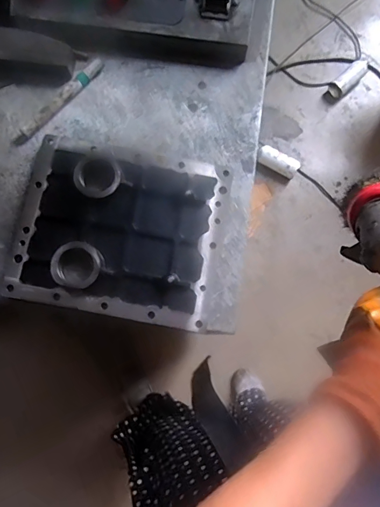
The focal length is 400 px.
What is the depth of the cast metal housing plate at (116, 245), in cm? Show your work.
Edge pixels: (18, 215), (216, 252)
Physical span parallel to the image plane ≈ 24.7 cm
Span in pixels = √((216 − 18)² + (252 − 215)²) = 201 px
Distance = focal length × physical span / span in pixels = 400 × 24.7 / 201 = 49.2 cm
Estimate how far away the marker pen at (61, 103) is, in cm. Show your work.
Edge pixels: (14, 144), (102, 60)
Physical span parallel to the image plane ≈ 16.1 cm
Span in pixels = √((102 − 14)² + (144 − 60)²) = 122 px
Distance = focal length × physical span / span in pixels = 400 × 16.1 / 122 = 52.8 cm
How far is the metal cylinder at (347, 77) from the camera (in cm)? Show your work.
Edge pixels: (330, 95), (367, 61)
Physical span parallel to the image plane ≈ 17.3 cm
Span in pixels = √((367 − 330)² + (95 − 61)²) = 50 px
Distance = focal length × physical span / span in pixels = 400 × 17.3 / 50 = 138.4 cm
